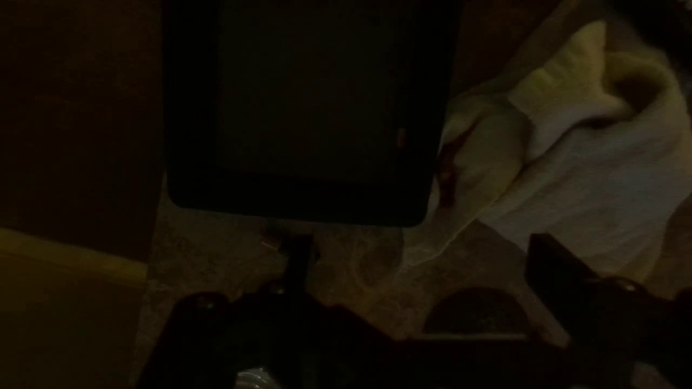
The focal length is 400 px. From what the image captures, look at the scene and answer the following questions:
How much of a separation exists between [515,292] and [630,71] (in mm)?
191

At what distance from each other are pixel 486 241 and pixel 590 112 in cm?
13.3

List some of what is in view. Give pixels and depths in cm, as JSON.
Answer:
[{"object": "black box", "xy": [302, 202], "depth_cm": 27.2}, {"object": "white cloth", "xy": [589, 156], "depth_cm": 24.8}]

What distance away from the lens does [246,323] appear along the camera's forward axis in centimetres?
11.1

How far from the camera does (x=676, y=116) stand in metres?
0.219

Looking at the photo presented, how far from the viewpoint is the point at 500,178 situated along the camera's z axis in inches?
10.13

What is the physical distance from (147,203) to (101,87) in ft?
0.826

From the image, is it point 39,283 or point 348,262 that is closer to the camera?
point 348,262

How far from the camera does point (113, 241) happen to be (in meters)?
0.894

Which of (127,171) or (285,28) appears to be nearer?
(285,28)

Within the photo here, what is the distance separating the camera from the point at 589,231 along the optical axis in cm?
29.7

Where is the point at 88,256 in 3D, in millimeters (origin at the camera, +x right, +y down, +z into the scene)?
(-575, 132, 882)

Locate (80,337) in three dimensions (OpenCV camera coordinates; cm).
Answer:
(-44.4, 23.5, 66.0)

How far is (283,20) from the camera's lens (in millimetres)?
271

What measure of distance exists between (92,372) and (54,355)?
0.071 metres

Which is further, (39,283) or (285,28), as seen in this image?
(39,283)

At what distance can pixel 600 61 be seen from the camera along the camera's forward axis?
0.221 m

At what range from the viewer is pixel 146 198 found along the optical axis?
868 mm
